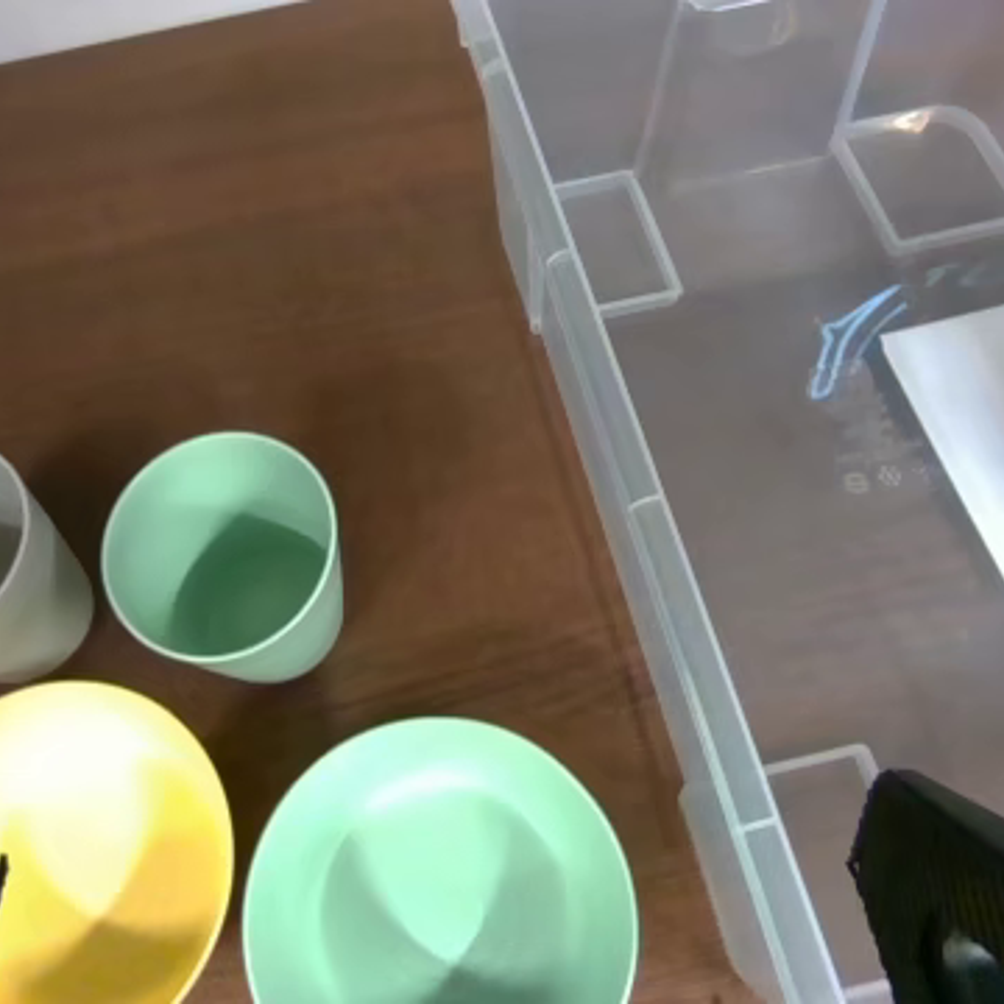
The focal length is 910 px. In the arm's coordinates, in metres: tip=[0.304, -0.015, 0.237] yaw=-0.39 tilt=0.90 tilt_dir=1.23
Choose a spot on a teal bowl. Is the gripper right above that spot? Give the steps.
Teal bowl: pixel (442, 893)
Going straight down, the gripper lands at: (478, 896)
Offset right in the picture ≈ -0.013 m
Offset up in the picture ≈ 0.000 m
Picture right, in the arm's axes = (cos(yaw), sin(yaw)) = (cos(-0.39), sin(-0.39)) = (0.925, -0.380)
Picture up, in the arm's axes = (-sin(yaw), cos(yaw)) = (0.380, 0.925)
Move = offset right × picture right + offset up × picture up = -0.013 × (0.925, -0.380) + 0.000 × (0.380, 0.925) = (-0.012, 0.005) m
New position = tip + move = (0.304, -0.015) + (-0.012, 0.005) = (0.292, -0.010) m
Distance to move = √((-0.012)² + 0.005²) = 0.013 m
Lined up (within 0.02 m)? 0.013 < 0.02, so yes
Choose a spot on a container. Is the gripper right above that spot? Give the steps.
Container: pixel (868, 207)
Going straight down, the gripper lands at: (478, 896)
Offset right in the picture ≈ 0.190 m
Offset up in the picture ≈ 0.300 m
Picture right, in the arm's axes = (cos(yaw), sin(yaw)) = (cos(-0.39), sin(-0.39)) = (0.925, -0.380)
Picture up, in the arm's axes = (-sin(yaw), cos(yaw)) = (0.380, 0.925)
Move = offset right × picture right + offset up × picture up = 0.190 × (0.925, -0.380) + 0.300 × (0.380, 0.925) = (0.290, 0.205) m
New position = tip + move = (0.304, -0.015) + (0.290, 0.205) = (0.594, 0.190) m
Distance to move = √(0.290² + 0.205²) = 0.355 m
Lined up (within 0.02 m)? 0.355 ≥ 0.02, so no
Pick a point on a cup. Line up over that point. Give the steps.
Cup: pixel (224, 589)
Going straight down, the gripper lands at: (478, 896)
Offset right in the picture ≈ -0.101 m
Offset up in the picture ≈ 0.113 m
Picture right, in the arm's axes = (cos(yaw), sin(yaw)) = (cos(-0.39), sin(-0.39)) = (0.925, -0.380)
Picture up, in the arm's axes = (-sin(yaw), cos(yaw)) = (0.380, 0.925)
Move = offset right × picture right + offset up × picture up = -0.101 × (0.925, -0.380) + 0.113 × (0.380, 0.925) = (-0.050, 0.143) m
New position = tip + move = (0.304, -0.015) + (-0.050, 0.143) = (0.254, 0.128) m
Distance to move = √((-0.050)² + 0.143²) = 0.151 m
Lined up to begin with (within 0.02 m)? 0.151 ≥ 0.02, so no
